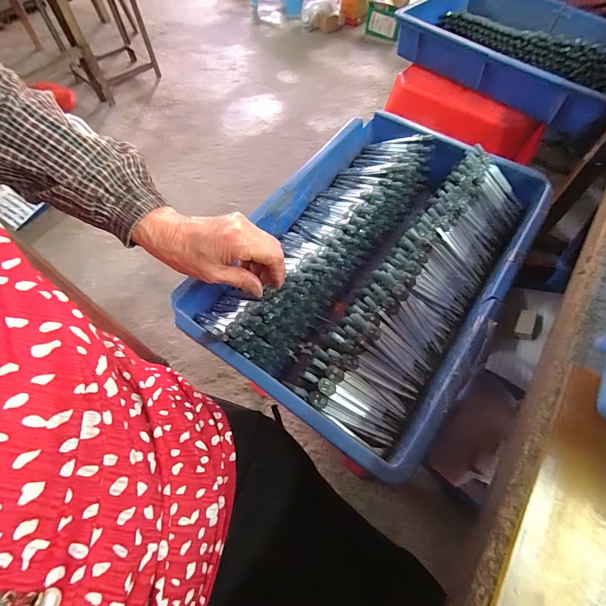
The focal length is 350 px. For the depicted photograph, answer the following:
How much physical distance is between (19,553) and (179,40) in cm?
225.5

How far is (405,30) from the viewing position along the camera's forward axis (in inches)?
25.97

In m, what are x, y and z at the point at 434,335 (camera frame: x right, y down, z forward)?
(0.148, 0.037, 0.387)

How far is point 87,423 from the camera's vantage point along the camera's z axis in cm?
18.8

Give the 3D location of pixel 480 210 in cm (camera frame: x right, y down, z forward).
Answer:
(22.8, -11.8, 44.0)

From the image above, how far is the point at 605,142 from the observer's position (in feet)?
1.768

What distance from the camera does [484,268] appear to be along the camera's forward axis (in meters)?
0.436

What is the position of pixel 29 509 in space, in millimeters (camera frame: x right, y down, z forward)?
(-125, 94, 159)

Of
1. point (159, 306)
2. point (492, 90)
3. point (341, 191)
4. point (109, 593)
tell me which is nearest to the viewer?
point (109, 593)

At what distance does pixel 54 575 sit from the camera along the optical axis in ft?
0.552

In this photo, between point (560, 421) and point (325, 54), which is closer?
point (560, 421)

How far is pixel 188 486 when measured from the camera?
280 mm

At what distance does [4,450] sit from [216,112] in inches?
63.72

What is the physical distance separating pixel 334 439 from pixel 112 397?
0.178 m

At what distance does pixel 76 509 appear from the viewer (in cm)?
17.7

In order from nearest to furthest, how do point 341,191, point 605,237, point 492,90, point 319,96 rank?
1. point 605,237
2. point 341,191
3. point 492,90
4. point 319,96

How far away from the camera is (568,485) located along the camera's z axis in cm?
19.2

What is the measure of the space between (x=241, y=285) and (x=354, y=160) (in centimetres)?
31.9

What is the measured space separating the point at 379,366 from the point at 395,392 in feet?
0.099

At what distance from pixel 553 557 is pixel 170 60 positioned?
2.128m

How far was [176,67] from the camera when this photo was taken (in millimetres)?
1654

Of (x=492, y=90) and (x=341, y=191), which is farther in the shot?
(x=492, y=90)

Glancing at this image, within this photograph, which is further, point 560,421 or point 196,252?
point 196,252
